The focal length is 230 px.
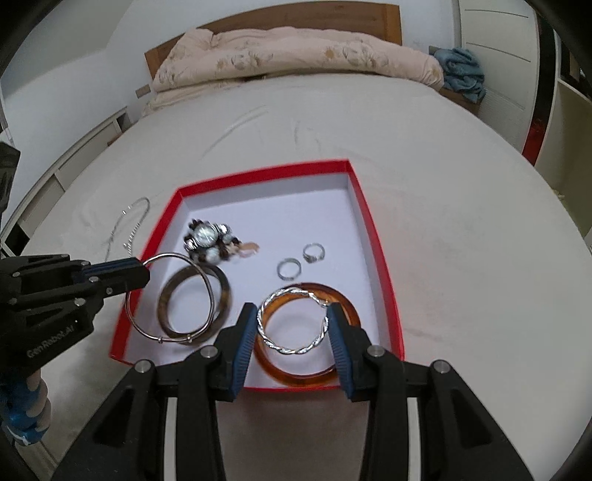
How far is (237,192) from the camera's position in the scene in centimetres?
24.8

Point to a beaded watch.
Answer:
(207, 237)

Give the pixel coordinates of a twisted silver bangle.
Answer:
[292,348]

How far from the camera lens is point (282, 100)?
57.7 cm

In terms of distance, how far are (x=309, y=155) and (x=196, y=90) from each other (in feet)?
3.807

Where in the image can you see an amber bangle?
(345,304)

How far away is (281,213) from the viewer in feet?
0.767

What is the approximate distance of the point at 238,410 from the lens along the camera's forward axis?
0.404ft

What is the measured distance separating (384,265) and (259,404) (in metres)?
0.123

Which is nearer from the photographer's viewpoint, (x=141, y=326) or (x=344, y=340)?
(x=344, y=340)

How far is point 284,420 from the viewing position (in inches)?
4.57

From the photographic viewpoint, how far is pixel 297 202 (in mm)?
240

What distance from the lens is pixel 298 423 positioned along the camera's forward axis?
4.49 inches

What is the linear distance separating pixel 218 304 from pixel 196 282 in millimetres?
38

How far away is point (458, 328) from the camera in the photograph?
0.135 metres

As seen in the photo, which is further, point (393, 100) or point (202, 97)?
point (202, 97)

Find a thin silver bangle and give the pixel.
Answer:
(167, 259)

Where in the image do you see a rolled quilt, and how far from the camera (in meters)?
[296,56], 0.793 meters

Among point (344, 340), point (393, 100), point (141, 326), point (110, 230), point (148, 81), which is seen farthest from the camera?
point (148, 81)

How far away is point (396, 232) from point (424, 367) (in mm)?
153

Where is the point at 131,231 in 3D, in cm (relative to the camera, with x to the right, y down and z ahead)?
(-23.5, -2.6, 27.0)

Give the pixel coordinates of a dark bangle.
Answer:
(222, 296)

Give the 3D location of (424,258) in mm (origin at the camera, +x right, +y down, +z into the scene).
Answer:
(118, 8, 180)
